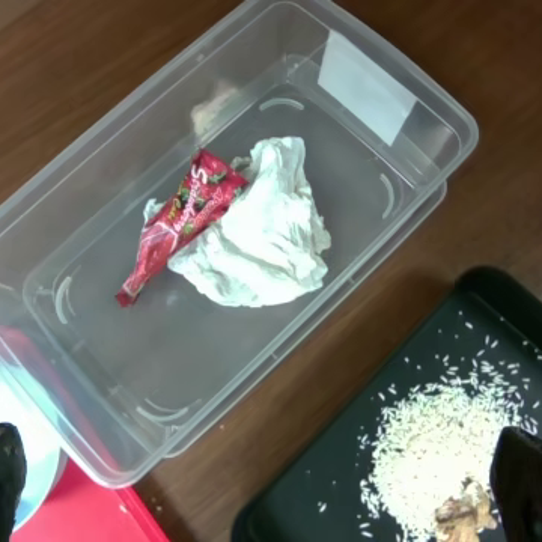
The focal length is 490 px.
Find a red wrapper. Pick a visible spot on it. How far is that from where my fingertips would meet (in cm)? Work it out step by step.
Where the fingertips would meet: at (256, 449), depth ~ 9.5 cm
Red wrapper: at (210, 187), depth ~ 38.0 cm
Forward = object depth - fingertip depth = 38.0 - 9.5 = 28.5 cm
Right of the fingertips ~ -3.6 cm
Down from the fingertips ~ -9.9 cm
Total distance = sqrt(forward**2 + right**2 + down**2) = sqrt(28.5**2 + (-3.6)**2 + (-9.9)**2) = 30.4 cm
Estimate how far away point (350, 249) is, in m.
0.402
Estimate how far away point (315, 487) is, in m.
0.356
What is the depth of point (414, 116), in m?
0.348
